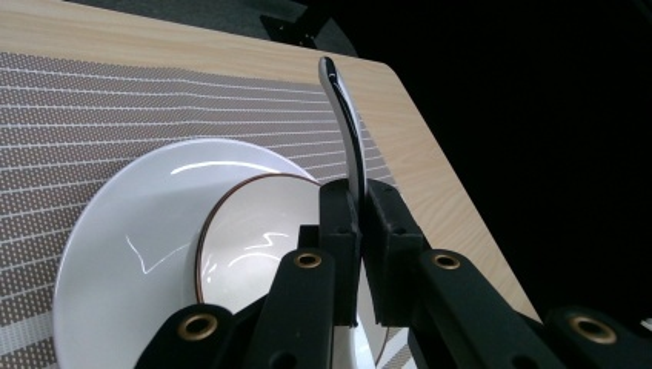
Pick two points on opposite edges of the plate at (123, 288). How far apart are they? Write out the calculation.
Physical size ≈ 15.6 cm
Edges: (54, 343), (245, 143)
Size in pixels = √((245 - 54)² + (343 - 143)²) = 277 px
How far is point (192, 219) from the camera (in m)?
0.212
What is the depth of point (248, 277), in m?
0.207
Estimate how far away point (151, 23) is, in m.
0.272
